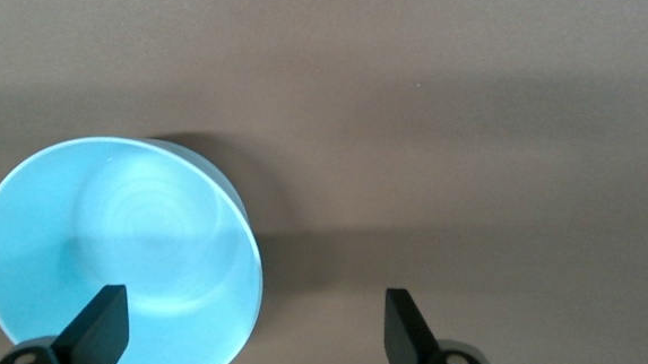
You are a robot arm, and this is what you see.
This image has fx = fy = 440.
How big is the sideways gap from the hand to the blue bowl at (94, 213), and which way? left: 8.6cm
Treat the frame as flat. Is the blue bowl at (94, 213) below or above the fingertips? above
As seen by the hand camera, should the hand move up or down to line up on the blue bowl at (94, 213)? up
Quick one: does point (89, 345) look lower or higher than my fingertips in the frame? lower
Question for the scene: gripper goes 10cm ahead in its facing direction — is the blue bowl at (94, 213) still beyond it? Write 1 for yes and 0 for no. 0
